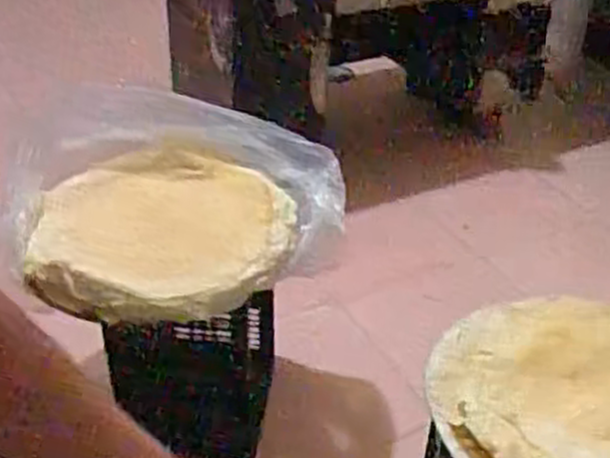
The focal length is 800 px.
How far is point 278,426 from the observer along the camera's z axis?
5.647 feet

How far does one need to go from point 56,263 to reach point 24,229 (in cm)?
17.1

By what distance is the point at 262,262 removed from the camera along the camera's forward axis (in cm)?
144.1

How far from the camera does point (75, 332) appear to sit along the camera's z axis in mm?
1325

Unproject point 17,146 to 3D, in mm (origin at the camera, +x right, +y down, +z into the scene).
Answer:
(-545, -155, 1581)

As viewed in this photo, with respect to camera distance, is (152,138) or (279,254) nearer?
(279,254)

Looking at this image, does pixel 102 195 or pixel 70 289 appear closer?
pixel 70 289

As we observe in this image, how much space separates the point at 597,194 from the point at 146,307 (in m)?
1.367

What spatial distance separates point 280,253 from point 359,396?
0.515m

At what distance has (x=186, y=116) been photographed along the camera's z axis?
5.380ft

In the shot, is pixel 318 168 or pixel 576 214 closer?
pixel 318 168

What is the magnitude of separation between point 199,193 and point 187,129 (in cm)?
15.4

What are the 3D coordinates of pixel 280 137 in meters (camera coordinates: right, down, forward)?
(-0.048, -0.183, 1.623)

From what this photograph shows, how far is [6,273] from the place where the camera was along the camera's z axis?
4.312 ft

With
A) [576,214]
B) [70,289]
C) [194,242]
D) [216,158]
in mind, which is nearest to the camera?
[70,289]

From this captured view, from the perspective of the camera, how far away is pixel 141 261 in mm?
1408

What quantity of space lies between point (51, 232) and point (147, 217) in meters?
0.170

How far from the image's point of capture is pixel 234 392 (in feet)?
5.246

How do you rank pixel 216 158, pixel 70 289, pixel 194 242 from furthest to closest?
1. pixel 216 158
2. pixel 194 242
3. pixel 70 289

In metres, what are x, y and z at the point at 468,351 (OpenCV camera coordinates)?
(0.273, 0.205, 1.304)

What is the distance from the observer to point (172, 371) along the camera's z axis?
1.493m

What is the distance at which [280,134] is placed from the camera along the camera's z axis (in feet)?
5.304

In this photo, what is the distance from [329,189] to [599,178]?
96.4cm
